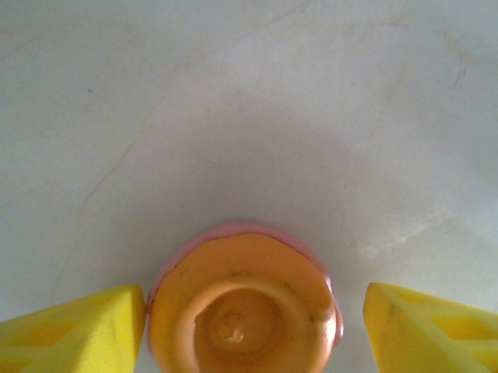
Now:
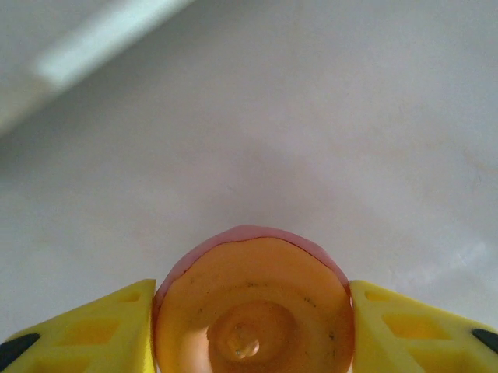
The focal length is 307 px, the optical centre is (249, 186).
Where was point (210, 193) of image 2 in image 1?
[63, 100]
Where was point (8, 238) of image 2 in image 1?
out of view
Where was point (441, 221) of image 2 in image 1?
[415, 141]
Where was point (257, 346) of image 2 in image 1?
moved
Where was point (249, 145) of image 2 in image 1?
[121, 19]
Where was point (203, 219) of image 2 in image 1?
[54, 142]
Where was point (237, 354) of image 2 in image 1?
moved
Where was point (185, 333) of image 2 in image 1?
moved
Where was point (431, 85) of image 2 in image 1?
out of view
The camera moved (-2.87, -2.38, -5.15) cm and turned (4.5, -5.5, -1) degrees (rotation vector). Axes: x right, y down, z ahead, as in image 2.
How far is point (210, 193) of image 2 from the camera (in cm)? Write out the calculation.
Match in image 1: (63, 100)
Lens distortion: small
Without the rotation = (63, 100) rotated by (-4.5, 5.5, 1) degrees = (105, 126)
Disparity in x = 105 - 210 = -105 px
Pixels from centre = 105 - 249 = -144 px
Depth = (focal length * move right - pixels from centre * move ahead) / disparity = (307 * (-2.87) - (-144) * (-5.15)) / (-105) = (-881.09 - 741.6) / (-105) = -1622.69 / (-105) = 15.5 cm
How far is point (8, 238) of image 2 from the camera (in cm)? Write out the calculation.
Match in image 1: out of view, so can't triangulate
Depth ~ 15.7 cm
